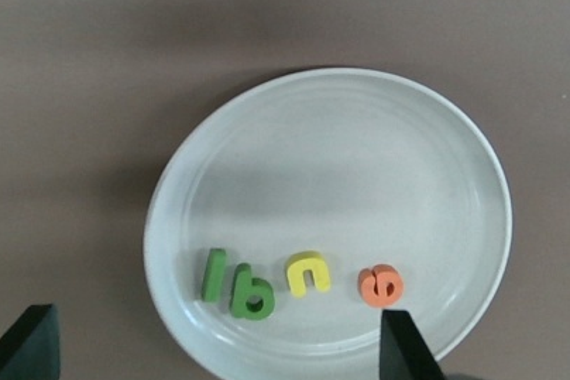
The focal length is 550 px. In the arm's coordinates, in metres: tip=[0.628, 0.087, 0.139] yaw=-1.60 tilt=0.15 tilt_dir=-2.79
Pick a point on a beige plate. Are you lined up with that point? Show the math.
Beige plate: pixel (370, 163)
Going straight down, the gripper lands at: (223, 168)
Offset right in the image ≈ 0.081 m
Offset up in the image ≈ -0.001 m
Image right, in the arm's axes = (cos(yaw), sin(yaw)) = (cos(-1.60), sin(-1.60)) = (-0.029, -1.000)
Image up, in the arm's axes = (-sin(yaw), cos(yaw)) = (1.000, -0.029)
Move = offset right · image right + offset up · image up = 0.081 · (-0.029, -1.000) + (-0.001) · (1.000, -0.029) = (-0.003, -0.081) m
Target = tip + move = (0.628, 0.087) + (-0.003, -0.081) = (0.625, 0.006) m
Distance to move = √((-0.003)² + (-0.081)²) = 0.081 m
Lined up (within 0.02 m)? 0.081 ≥ 0.02, so no
